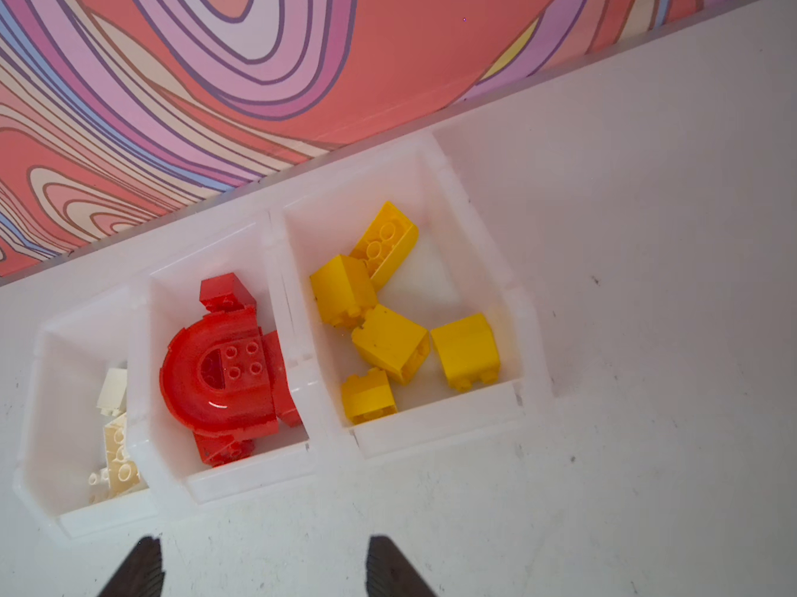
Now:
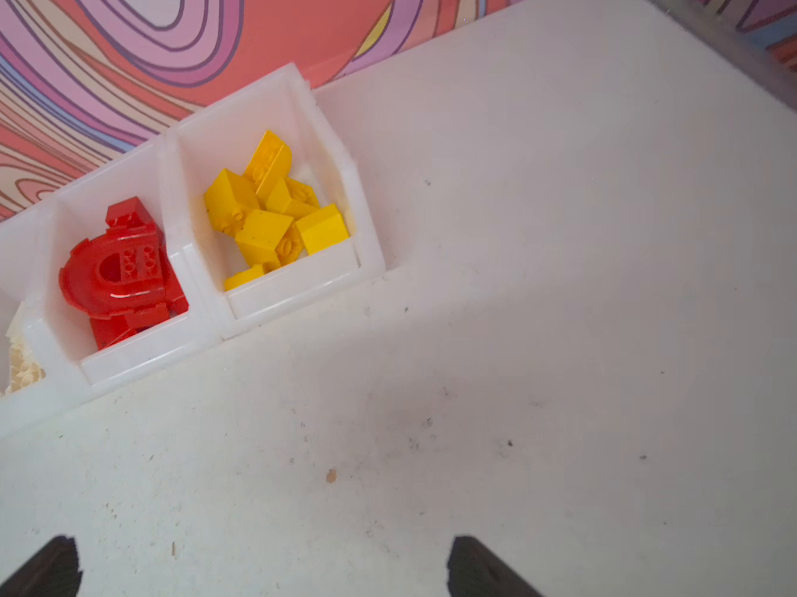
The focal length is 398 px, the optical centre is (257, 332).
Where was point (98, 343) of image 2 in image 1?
[202, 455]
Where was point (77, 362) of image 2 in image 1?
[183, 480]
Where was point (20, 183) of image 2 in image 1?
[95, 217]
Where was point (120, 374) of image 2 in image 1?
[228, 495]
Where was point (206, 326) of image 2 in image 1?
[328, 462]
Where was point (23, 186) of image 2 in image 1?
[98, 219]
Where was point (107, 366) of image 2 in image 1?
[215, 488]
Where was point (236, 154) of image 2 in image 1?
[347, 226]
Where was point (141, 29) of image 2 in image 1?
[230, 64]
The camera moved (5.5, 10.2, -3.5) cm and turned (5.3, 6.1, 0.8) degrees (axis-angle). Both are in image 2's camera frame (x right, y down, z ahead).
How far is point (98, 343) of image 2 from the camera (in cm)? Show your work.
In image 1: (202, 455)
Lens distortion: small, but non-square pixels can throw off triangulation
Estimated depth ≈ 31.3 cm
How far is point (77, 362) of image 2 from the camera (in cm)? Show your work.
In image 1: (183, 480)
Lens distortion: small, but non-square pixels can throw off triangulation
Estimated depth ≈ 29.4 cm
